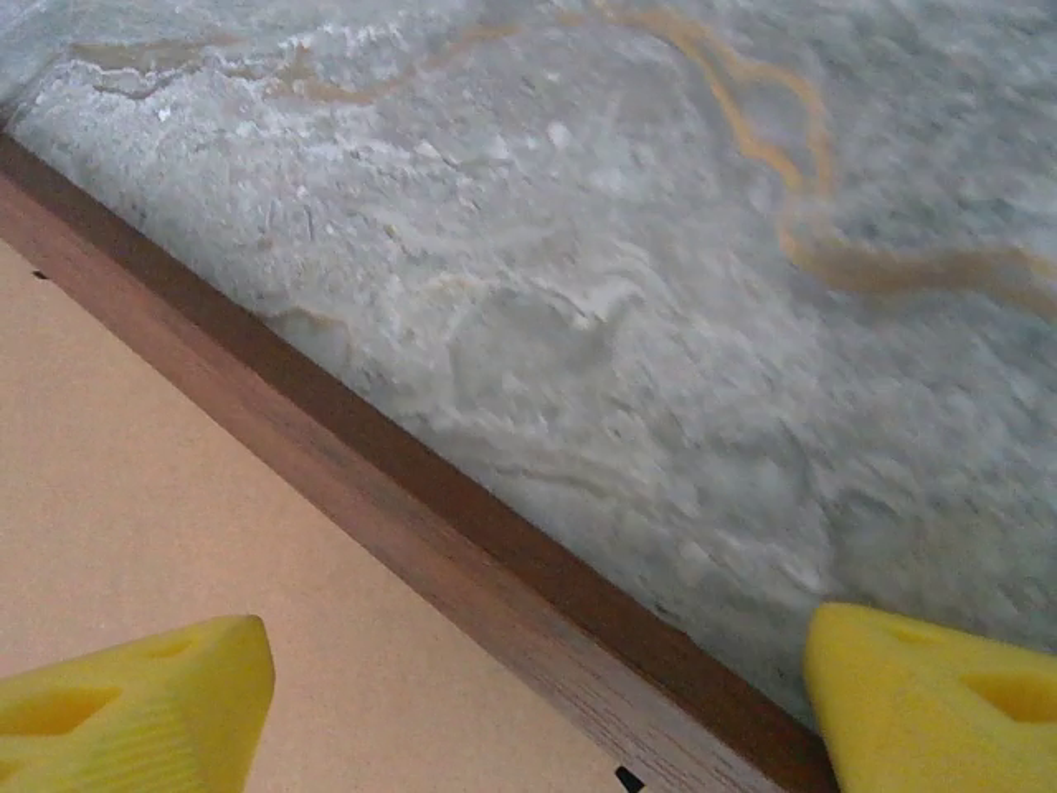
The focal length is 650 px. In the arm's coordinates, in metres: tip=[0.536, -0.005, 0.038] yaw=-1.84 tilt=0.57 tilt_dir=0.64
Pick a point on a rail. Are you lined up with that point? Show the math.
Rail: pixel (413, 512)
Going straight down, the gripper lands at: (552, 627)
Error right in the picture ≈ -0.025 m
Error up in the picture ≈ 0.015 m
Picture right, in the arm's axes = (cos(yaw), sin(yaw)) = (cos(-1.84), sin(-1.84)) = (-0.266, -0.964)
Picture up, in the arm's axes = (-sin(yaw), cos(yaw)) = (0.964, -0.266)
Move = error right × picture right + error up × picture up = -0.025 × (-0.266, -0.964) + 0.015 × (0.964, -0.266) = (0.021, 0.020) m
Target = tip + move = (0.536, -0.005) + (0.021, 0.020) = (0.557, 0.015) m
Length of the move = √(0.021² + 0.020²) = 0.029 m
Lined up (within 0.02 m)? 0.029 ≥ 0.02, so no
